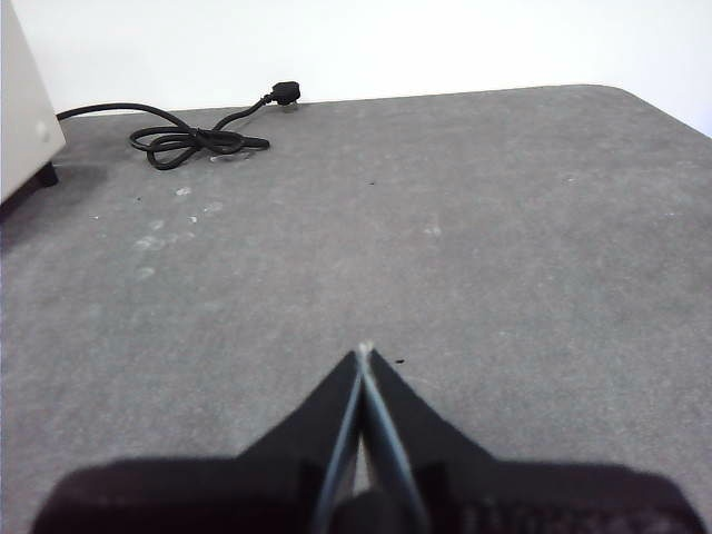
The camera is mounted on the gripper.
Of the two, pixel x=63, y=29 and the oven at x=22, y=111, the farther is pixel x=63, y=29.
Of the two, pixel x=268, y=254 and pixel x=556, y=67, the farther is pixel x=556, y=67.
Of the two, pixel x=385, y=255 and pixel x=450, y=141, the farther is pixel x=450, y=141.
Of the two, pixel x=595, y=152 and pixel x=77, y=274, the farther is pixel x=595, y=152.
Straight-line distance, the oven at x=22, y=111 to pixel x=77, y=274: 0.190 m.
